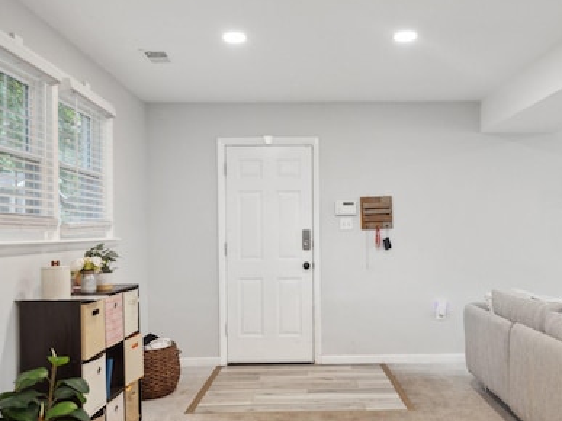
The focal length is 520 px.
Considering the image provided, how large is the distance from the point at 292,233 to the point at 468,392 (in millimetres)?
2070

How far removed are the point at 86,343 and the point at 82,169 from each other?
4.47 ft

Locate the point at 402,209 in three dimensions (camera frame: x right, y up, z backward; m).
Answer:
(1.15, 0.00, -4.88)

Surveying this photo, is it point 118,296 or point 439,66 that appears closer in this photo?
point 118,296

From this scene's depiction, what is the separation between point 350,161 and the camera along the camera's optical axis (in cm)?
492

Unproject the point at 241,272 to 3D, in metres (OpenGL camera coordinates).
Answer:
(-0.36, -0.58, -4.92)

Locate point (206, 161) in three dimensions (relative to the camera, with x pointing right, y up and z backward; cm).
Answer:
(-68, 45, -498)

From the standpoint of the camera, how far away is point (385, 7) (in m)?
2.91

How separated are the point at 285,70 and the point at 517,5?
1713 millimetres

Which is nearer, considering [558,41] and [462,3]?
[462,3]

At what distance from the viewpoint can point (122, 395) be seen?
10.4ft

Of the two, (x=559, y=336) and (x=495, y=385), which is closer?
(x=559, y=336)

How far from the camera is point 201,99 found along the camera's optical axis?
487 centimetres

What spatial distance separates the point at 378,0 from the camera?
2819mm

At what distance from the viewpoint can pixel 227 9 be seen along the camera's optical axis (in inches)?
117

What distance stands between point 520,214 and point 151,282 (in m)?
3.53

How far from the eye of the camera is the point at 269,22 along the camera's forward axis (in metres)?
3.13

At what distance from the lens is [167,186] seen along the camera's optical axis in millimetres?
4988

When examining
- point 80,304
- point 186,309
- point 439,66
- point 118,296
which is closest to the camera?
point 80,304

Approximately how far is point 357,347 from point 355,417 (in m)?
1.46

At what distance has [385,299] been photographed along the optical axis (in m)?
4.85

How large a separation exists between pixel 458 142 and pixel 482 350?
6.78 feet

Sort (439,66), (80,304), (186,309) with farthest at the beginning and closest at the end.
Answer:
(186,309) → (439,66) → (80,304)
